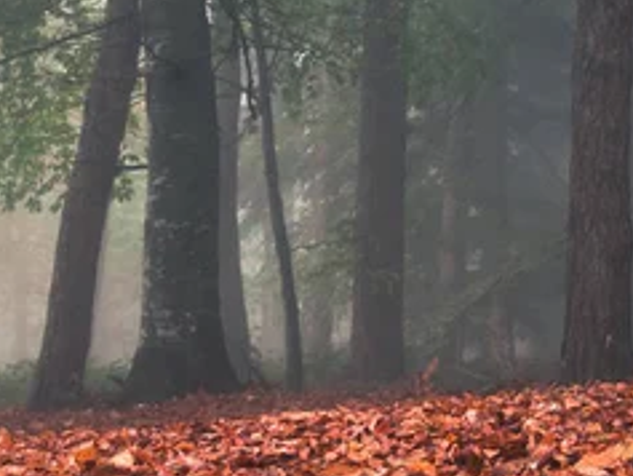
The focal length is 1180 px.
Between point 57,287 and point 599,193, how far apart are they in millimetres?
4981

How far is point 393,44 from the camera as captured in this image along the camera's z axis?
43.9ft

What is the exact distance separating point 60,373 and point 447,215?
1012cm

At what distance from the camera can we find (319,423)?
5.96m

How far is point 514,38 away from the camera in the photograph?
19584 mm

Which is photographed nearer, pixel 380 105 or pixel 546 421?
pixel 546 421

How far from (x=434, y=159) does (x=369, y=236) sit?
6.61 m

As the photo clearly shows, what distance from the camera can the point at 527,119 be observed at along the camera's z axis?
22.2 meters

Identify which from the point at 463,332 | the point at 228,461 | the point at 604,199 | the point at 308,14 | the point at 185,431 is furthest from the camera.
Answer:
the point at 463,332

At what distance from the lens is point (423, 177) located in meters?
19.9

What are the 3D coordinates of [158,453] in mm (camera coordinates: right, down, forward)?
(-730, 992, 5435)

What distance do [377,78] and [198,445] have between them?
841 cm

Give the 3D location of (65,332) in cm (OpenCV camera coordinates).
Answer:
(-226, 86, 1051)

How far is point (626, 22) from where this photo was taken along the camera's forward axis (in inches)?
339

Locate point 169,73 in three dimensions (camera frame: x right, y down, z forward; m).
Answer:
(-1.21, -1.35, 9.60)

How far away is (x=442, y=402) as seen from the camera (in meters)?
6.61

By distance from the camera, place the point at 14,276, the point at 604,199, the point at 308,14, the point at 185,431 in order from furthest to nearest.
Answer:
the point at 14,276
the point at 308,14
the point at 604,199
the point at 185,431

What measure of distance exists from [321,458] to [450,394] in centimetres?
328

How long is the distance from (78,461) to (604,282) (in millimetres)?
4459

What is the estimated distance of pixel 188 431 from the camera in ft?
20.3

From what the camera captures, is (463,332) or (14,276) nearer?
(463,332)

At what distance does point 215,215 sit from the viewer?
9.70 meters

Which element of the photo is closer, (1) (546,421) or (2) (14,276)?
(1) (546,421)
